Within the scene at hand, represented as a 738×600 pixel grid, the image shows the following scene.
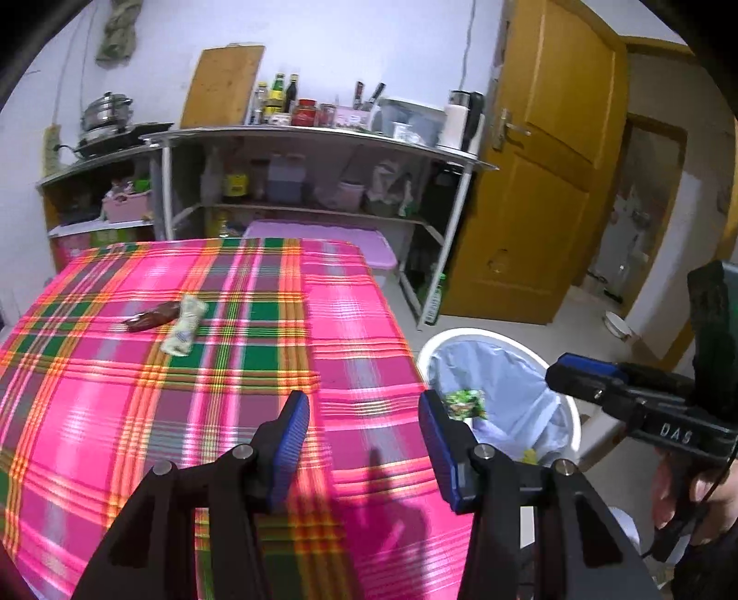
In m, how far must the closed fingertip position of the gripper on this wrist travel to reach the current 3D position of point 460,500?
0.073

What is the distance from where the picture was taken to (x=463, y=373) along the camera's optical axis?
1.371 feet

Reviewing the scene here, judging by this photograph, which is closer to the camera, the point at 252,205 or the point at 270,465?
the point at 270,465

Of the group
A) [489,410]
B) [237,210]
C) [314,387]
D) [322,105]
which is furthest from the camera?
[237,210]

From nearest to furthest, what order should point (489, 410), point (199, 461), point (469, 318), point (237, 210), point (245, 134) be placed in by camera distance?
point (199, 461) → point (489, 410) → point (245, 134) → point (237, 210) → point (469, 318)

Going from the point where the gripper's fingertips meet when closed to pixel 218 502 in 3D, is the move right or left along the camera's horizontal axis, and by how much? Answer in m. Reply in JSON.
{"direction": "left", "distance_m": 0.037}

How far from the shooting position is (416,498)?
0.562 feet

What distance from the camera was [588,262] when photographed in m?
2.177

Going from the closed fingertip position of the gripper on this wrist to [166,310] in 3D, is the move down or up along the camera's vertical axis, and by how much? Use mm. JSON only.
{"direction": "up", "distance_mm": 48}

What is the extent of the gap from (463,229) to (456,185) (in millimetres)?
264

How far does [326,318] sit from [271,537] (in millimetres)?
235

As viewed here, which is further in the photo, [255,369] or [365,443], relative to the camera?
[255,369]

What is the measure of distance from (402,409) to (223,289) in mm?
264

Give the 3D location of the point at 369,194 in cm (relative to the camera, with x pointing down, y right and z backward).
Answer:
(-54.0, 1.5, -111.3)

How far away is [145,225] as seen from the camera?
747mm

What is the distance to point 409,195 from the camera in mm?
1108

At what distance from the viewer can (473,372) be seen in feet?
1.371

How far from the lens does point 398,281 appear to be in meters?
1.522

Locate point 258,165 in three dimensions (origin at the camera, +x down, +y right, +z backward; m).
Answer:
(-0.653, -0.446, -0.985)

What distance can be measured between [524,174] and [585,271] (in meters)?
2.042

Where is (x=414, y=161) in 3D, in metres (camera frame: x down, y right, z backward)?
(-0.736, 0.223, -1.138)

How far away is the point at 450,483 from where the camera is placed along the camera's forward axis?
2.76 inches

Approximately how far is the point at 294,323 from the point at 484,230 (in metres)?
1.046

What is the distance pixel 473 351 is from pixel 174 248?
52.8cm

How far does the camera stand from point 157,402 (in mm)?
186

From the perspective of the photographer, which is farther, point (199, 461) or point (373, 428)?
point (373, 428)

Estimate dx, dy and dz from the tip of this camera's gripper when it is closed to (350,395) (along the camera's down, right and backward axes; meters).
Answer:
(0.028, -0.013, -0.110)
